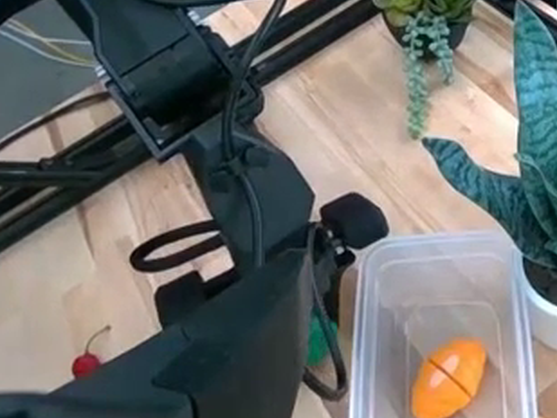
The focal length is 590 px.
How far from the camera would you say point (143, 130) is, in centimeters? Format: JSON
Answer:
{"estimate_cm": 40.5}
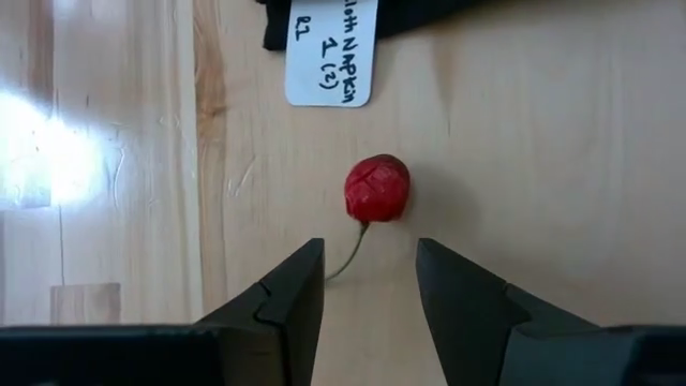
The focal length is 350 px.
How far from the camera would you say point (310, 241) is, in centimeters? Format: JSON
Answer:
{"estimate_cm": 10.3}
